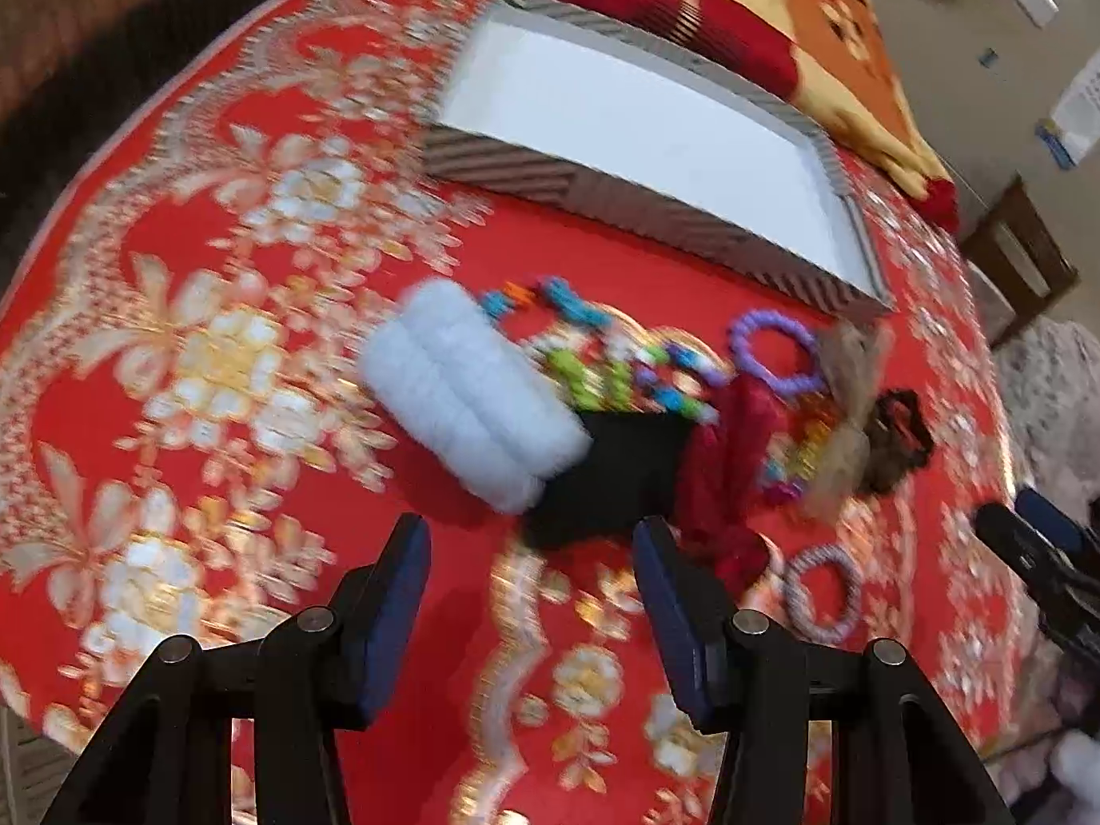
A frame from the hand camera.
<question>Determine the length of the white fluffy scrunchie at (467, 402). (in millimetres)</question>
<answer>about 80 mm</answer>
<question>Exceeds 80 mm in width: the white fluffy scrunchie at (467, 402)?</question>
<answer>nope</answer>
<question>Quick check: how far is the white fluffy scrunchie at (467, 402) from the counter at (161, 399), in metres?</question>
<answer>about 0.134 m</answer>
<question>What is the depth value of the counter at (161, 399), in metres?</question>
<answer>about 0.164 m</answer>
